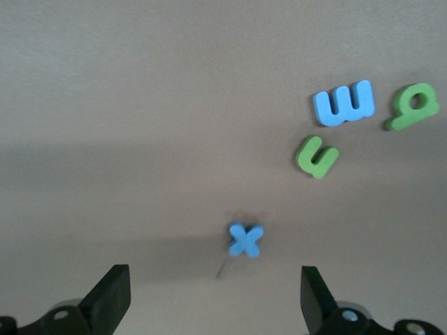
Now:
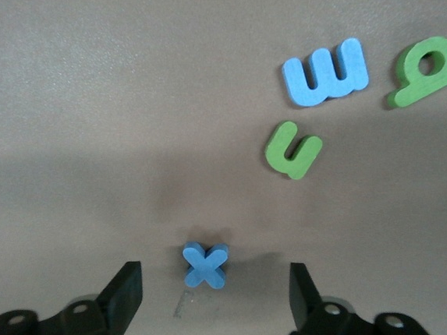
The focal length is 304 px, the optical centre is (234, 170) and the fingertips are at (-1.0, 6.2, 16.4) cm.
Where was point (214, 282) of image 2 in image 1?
[251, 252]
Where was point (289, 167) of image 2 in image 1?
[313, 169]
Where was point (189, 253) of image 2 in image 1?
[234, 230]
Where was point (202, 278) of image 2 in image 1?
[242, 249]
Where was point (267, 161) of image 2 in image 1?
[298, 164]
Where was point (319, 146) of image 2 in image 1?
[336, 154]
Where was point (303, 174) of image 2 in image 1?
[323, 174]
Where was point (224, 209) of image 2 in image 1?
[262, 198]
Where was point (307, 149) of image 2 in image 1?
[327, 157]
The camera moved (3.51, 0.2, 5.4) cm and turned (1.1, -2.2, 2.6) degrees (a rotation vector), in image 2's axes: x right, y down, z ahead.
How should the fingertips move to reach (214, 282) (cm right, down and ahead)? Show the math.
Same point in image 1: (251, 252)
Lens distortion: small
Corrected for the turn = (251, 252) rotated by (-1.1, 2.2, -2.6) degrees = (267, 257)
Disparity in x = 267 - 214 = 53 px
Pixels from centre = 267 - 234 = 33 px
Depth = (focal length * move right - pixels from centre * move ahead) / disparity = (304 * 3.51 - 33 * 5.4) / 53 = (1067.04 - 178.2) / 53 = 888.84 / 53 = 16.8 cm
Right of the camera = (x - centre x) * depth / focal length = (214 - 234) * 16.8 / 304 = -1.1 cm
Down from the camera = (y - centre y) * depth / focal length = (282 - 170) * 16.8 / 304 = 6.2 cm
Offset = (right, down, depth) - fingertips = (-1.1, 6.2, 16.8) - (-1.0, 6.2, 16.4) = (-0.1, 0.0, 0.4) cm
Is that point where the fingertips would close? yes
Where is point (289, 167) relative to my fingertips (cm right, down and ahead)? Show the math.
Same point in image 1: (313, 169)
Lens distortion: small
Corrected for the turn = (313, 169) rotated by (-1.1, 2.2, -2.6) degrees = (326, 171)
Disparity in x = 326 - 289 = 37 px
Pixels from centre = 326 - 234 = 92 px
Depth = (focal length * move right - pixels from centre * move ahead) / disparity = (304 * 3.51 - 92 * 5.4) / 37 = (1067.04 - 496.8) / 37 = 570.24 / 37 = 15.4 cm
Right of the camera = (x - centre x) * depth / focal length = (289 - 234) * 15.4 / 304 = 2.8 cm
Down from the camera = (y - centre y) * depth / focal length = (167 - 170) * 15.4 / 304 = -0.2 cm
Offset = (right, down, depth) - fingertips = (2.8, -0.2, 15.4) - (-1.0, 6.2, 16.4) = (3.8, -6.4, -1.0) cm
Is that point where the fingertips would close? no
